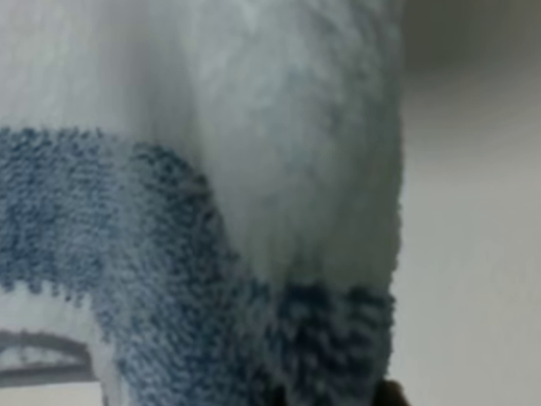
The surface at (411,331) — depth? Reply in plain English.
The surface at (411,331) appears at a camera distance of 10.6 inches.
Report the point-to-point distance between the surface at (448,123) and the surface at (464,390). Reply in plain English.
The vector from the surface at (448,123) to the surface at (464,390) has a length of 3.2 inches.
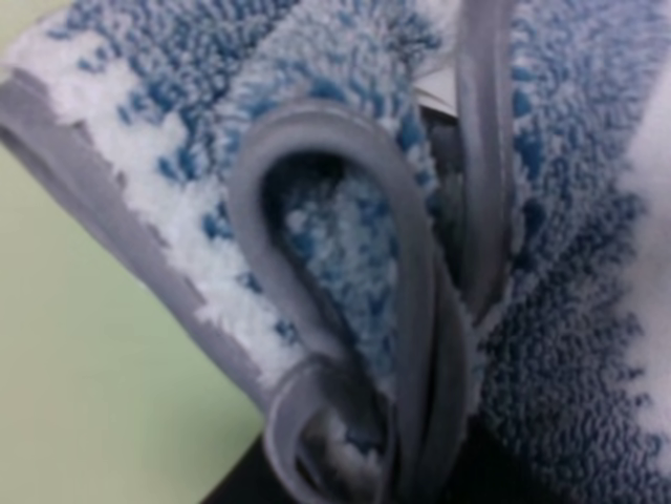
The surface at (41,377) — depth? Reply in plain English.
The surface at (41,377) appears at a camera distance of 7.5 inches.
Report the point-to-point distance between the surface at (172,433) and the surface at (60,252). Reply in plain English.
The vector from the surface at (172,433) to the surface at (60,252) has a length of 2.5 inches.
